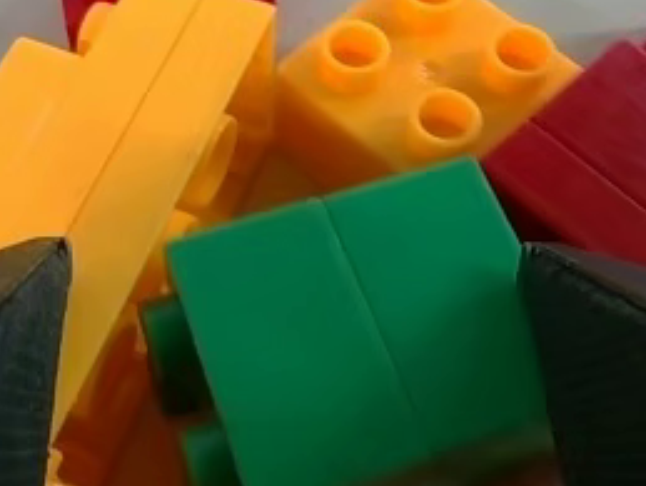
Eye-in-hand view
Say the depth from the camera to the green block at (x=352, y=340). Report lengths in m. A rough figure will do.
0.10 m
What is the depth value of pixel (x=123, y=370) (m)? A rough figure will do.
0.11 m
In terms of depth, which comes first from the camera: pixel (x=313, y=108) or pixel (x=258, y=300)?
pixel (x=258, y=300)
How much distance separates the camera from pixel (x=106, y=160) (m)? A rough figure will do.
0.11 m
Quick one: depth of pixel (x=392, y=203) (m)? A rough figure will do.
0.11 m
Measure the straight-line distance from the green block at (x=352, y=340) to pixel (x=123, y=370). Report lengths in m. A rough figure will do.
0.03 m
